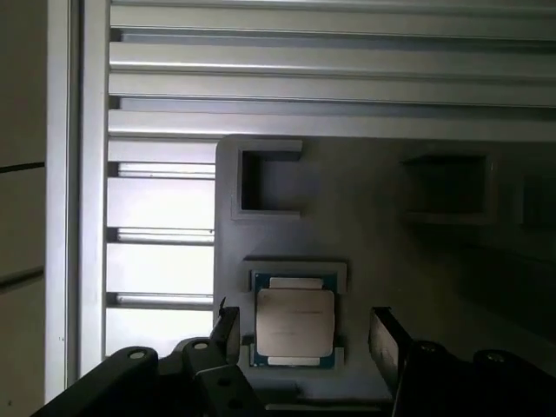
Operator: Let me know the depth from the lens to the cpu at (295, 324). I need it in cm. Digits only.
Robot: 18.7
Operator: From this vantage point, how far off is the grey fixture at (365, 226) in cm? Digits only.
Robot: 20.1
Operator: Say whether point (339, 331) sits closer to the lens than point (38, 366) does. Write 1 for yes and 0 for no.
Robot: 1
